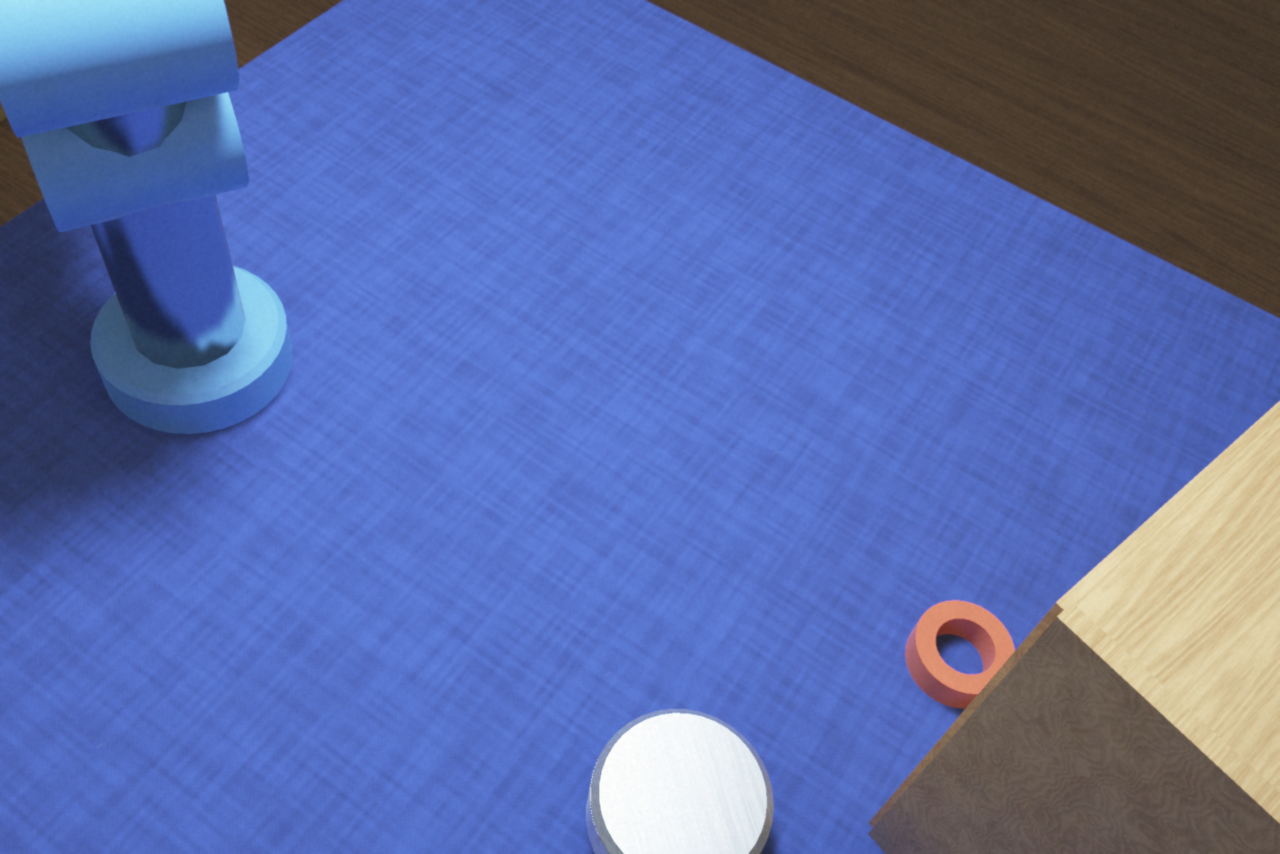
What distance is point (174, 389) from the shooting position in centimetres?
64.2

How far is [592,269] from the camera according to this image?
774 millimetres

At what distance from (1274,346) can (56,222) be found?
0.738 meters

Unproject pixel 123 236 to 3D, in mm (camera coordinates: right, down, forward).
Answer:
(-247, -91, 569)

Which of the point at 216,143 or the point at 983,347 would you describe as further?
the point at 983,347

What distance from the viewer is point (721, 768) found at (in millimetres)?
554

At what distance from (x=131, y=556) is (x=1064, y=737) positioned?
1.518 feet

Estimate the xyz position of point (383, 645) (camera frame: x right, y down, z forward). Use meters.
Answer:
(-0.131, 0.111, 0.608)

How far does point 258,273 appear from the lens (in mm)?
741

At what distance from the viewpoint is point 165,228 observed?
56.9 cm

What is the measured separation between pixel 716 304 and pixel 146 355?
13.45 inches

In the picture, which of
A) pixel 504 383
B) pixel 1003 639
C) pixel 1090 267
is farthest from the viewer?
pixel 1090 267

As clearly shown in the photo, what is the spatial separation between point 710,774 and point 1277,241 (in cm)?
192.2

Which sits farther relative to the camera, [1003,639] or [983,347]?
[983,347]

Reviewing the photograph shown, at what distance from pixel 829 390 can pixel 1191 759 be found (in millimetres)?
390

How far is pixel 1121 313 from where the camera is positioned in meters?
0.803

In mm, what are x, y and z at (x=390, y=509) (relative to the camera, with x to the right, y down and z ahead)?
(-137, 45, 654)

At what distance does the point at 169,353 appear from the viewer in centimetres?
64.0

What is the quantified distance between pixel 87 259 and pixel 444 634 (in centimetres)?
33.9

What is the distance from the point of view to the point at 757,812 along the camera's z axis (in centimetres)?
54.3

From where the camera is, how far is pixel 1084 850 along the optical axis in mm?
442

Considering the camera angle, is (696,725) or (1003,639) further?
(1003,639)

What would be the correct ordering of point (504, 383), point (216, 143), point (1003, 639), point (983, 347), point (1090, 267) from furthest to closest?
point (1090, 267) > point (983, 347) > point (504, 383) > point (1003, 639) > point (216, 143)
